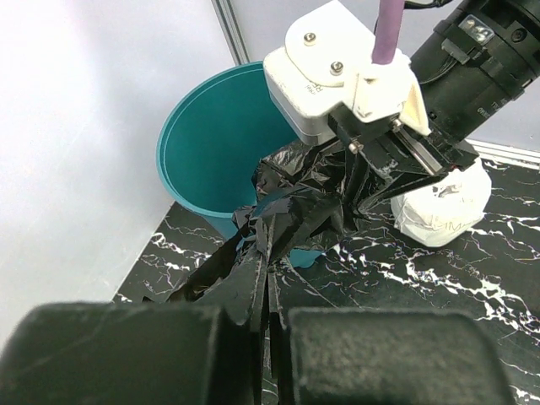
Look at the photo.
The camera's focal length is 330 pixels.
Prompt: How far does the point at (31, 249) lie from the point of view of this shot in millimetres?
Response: 478

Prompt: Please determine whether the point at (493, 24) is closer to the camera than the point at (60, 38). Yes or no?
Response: yes

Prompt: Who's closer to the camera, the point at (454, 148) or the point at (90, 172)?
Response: point at (454, 148)

